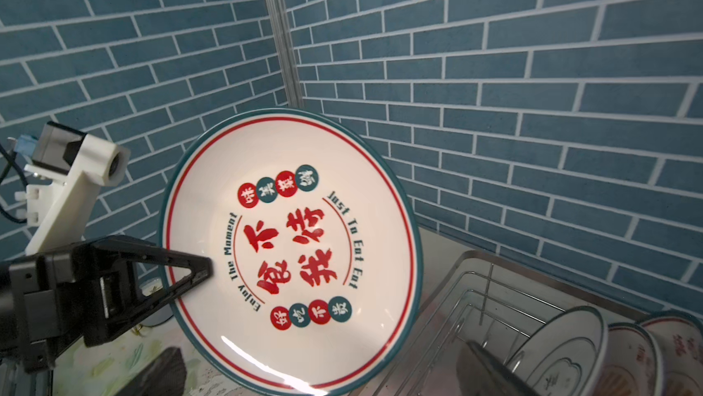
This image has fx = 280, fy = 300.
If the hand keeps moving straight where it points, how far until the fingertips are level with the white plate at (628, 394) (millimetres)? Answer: Approximately 66 millimetres.
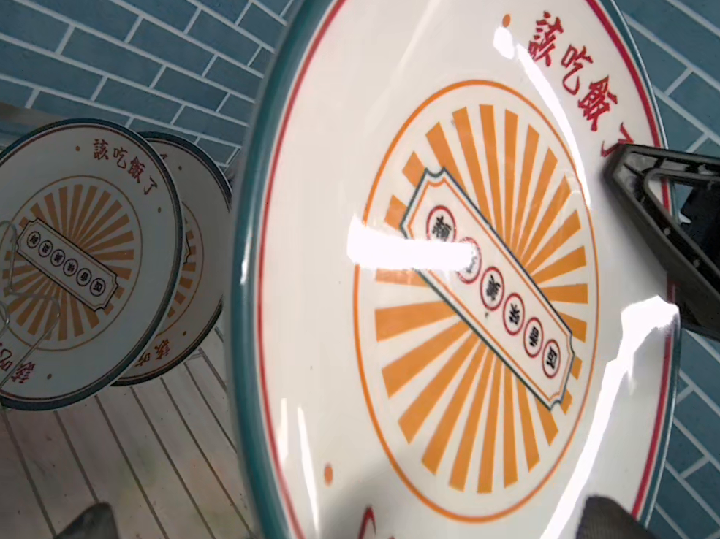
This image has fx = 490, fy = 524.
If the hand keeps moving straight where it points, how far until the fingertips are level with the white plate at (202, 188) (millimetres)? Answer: Approximately 291 millimetres.
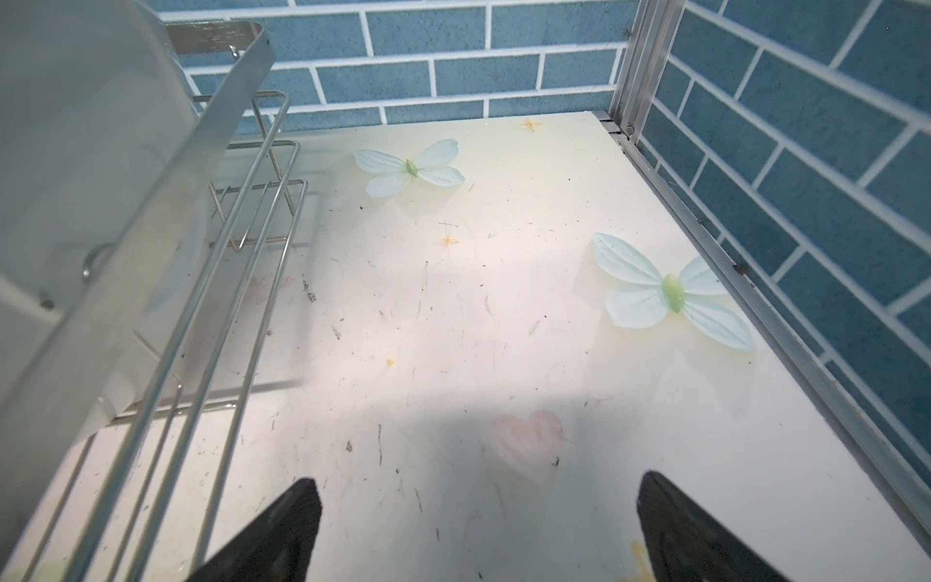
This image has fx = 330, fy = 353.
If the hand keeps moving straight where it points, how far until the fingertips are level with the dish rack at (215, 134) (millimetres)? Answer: Approximately 90 millimetres.
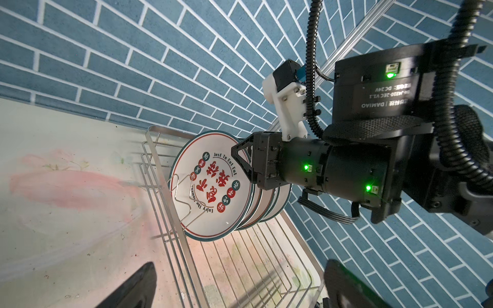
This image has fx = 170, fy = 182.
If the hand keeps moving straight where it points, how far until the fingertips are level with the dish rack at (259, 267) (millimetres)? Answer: Approximately 225 millimetres.
